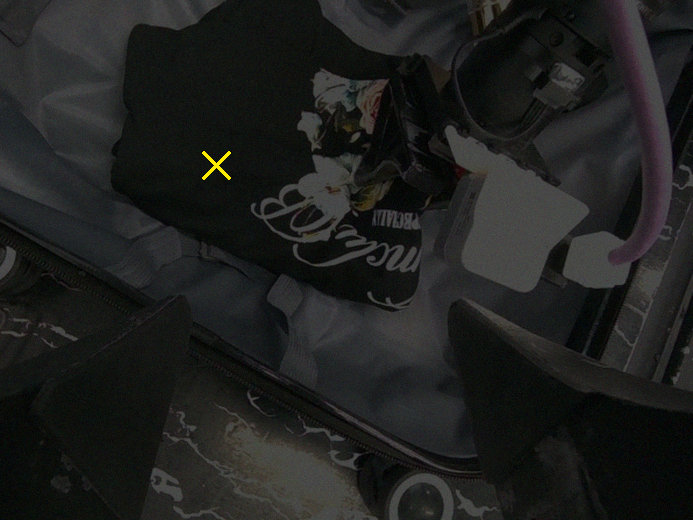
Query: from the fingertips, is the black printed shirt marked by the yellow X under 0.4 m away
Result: Yes
